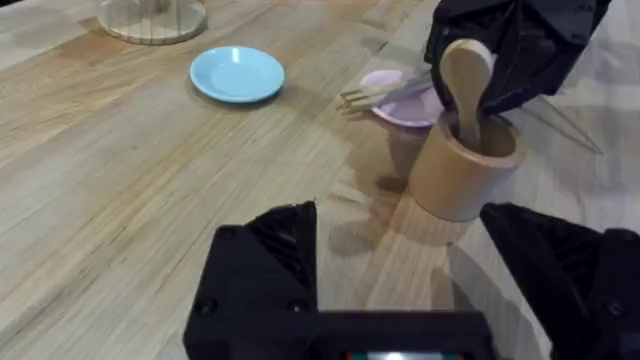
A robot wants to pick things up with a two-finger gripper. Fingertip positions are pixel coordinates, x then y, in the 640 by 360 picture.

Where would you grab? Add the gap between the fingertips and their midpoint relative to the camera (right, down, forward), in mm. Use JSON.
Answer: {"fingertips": [[184, 78], [289, 82]], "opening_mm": 90, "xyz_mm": [-69, -90, 319]}

